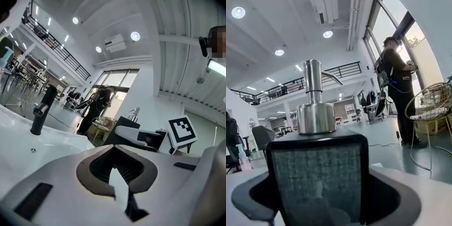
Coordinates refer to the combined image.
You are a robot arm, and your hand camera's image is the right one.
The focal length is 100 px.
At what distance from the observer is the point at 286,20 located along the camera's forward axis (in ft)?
11.735

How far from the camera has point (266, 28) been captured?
11.728ft

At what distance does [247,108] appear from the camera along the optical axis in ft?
12.522

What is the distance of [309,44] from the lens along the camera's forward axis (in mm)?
5354

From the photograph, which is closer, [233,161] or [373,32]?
[233,161]

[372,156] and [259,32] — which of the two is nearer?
[372,156]

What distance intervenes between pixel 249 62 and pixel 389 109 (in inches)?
335.68

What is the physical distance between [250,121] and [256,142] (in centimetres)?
364.2

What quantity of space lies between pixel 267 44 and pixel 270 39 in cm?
39.3

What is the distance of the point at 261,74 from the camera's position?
5913 millimetres

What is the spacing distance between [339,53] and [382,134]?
587.2 centimetres

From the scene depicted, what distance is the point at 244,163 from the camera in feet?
0.900

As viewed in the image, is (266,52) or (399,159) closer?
(399,159)

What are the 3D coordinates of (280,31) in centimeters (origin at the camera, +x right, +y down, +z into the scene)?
(-287.7, -428.5, 400.6)

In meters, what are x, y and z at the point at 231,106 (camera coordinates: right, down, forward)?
(-4.149, -0.282, 2.798)

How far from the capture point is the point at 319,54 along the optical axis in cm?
609.7

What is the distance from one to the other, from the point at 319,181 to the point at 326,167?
0.45 inches

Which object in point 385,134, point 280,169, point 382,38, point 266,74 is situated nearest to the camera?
point 280,169

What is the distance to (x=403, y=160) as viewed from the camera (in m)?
1.074

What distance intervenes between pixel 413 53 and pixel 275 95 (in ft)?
23.949

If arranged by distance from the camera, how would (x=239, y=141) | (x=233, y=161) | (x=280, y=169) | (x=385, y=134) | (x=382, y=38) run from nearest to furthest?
(x=280, y=169) < (x=233, y=161) < (x=239, y=141) < (x=385, y=134) < (x=382, y=38)

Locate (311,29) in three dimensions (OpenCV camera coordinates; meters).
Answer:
(-1.310, -4.373, 4.439)

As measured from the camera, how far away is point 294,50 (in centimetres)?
542.5
